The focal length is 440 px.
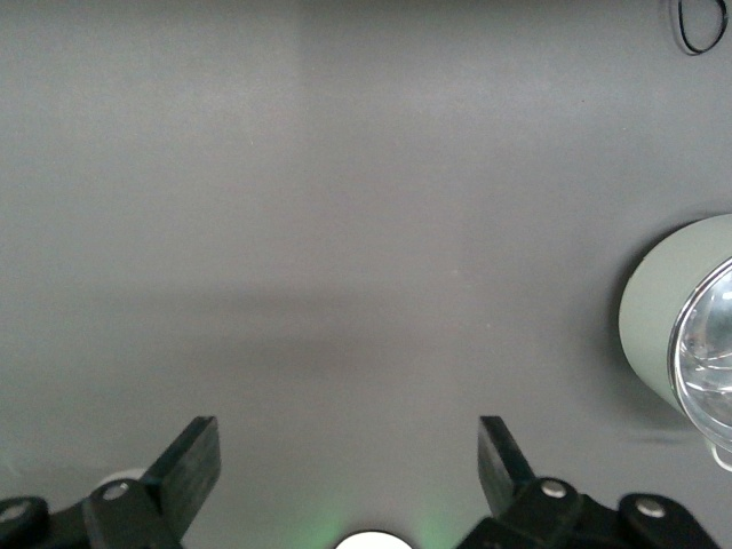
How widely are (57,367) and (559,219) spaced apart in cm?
74.7

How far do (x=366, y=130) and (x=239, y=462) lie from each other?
52.2cm

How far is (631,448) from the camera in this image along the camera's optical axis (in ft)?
2.014

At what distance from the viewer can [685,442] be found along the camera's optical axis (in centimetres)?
60.5

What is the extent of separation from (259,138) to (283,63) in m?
0.094

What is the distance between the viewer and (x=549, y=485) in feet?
0.347

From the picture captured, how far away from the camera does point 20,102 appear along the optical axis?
0.572 meters

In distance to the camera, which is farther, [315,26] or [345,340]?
[345,340]

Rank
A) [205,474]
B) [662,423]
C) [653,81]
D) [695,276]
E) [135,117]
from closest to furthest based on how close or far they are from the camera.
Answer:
[205,474], [695,276], [653,81], [135,117], [662,423]

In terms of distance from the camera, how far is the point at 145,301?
2.048ft

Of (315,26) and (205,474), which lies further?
(315,26)

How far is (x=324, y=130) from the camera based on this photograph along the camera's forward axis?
547 mm

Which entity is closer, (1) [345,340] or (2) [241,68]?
(2) [241,68]

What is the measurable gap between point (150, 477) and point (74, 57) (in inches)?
24.73

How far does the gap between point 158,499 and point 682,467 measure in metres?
0.733

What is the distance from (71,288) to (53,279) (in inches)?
1.15

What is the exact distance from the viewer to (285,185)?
56.7cm

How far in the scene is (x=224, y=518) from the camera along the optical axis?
0.706 meters

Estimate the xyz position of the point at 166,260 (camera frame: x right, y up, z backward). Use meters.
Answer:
(-0.278, 0.022, -0.606)

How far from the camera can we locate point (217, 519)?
70.7cm

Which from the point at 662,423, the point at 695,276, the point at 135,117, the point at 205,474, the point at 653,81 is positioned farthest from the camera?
the point at 662,423

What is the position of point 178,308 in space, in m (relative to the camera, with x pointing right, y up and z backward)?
(-0.268, -0.045, -0.622)

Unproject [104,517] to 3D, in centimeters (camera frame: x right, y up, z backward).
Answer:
(-5.9, -5.4, -9.9)
